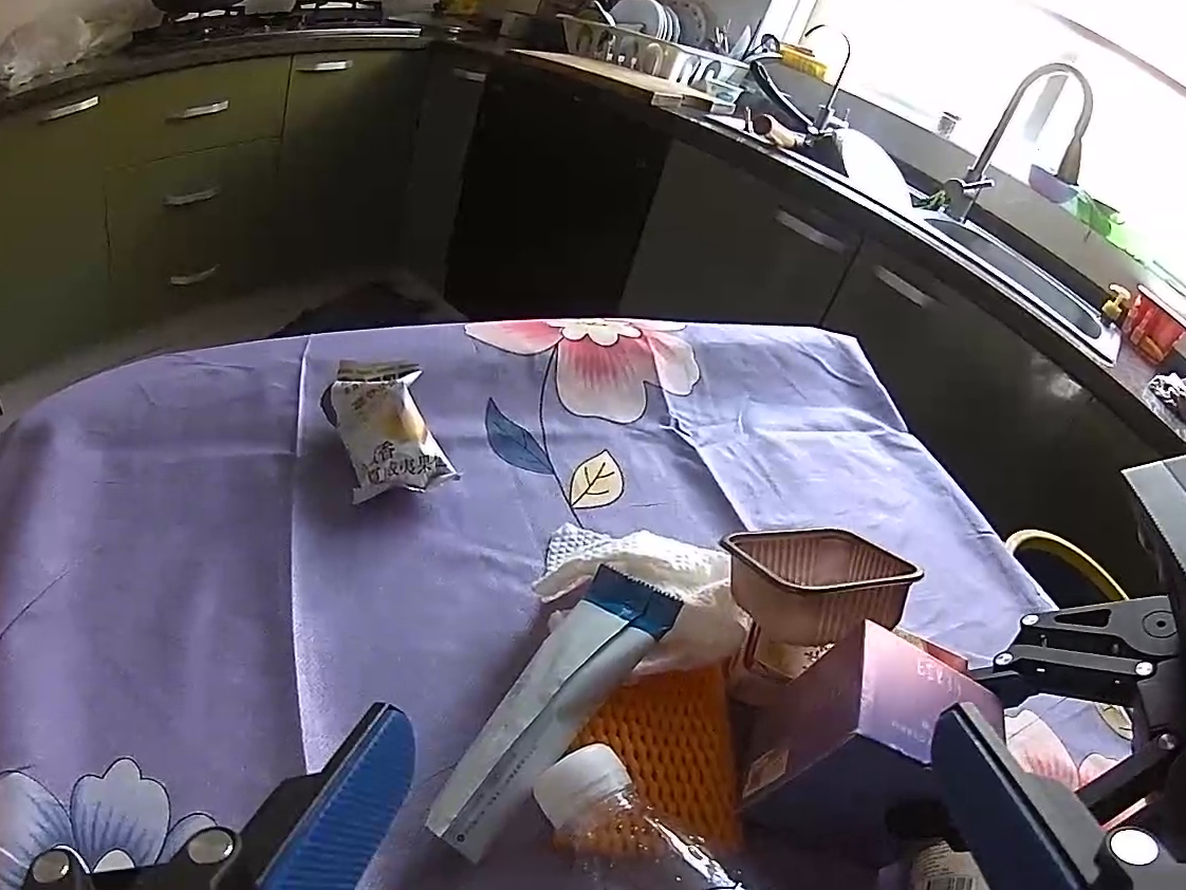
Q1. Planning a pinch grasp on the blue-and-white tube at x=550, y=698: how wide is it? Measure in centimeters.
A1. I'd estimate 2.7 centimeters.

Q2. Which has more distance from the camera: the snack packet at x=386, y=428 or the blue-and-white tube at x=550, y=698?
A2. It's the snack packet.

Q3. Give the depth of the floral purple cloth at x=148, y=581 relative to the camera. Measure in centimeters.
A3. I'd say 22.0 centimeters.

